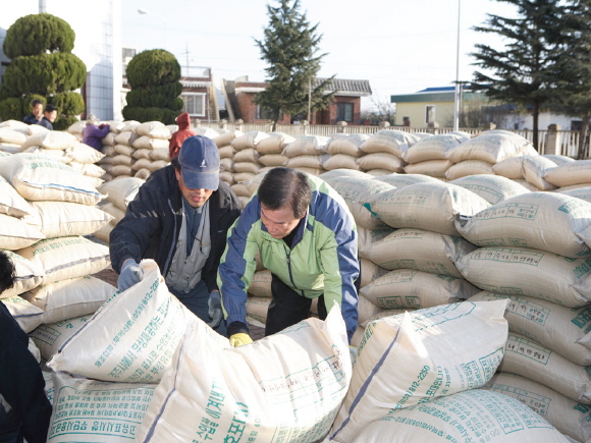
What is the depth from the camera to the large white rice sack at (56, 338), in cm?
308.4
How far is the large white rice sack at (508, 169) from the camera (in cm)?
530.5
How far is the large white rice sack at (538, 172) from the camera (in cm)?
493.0
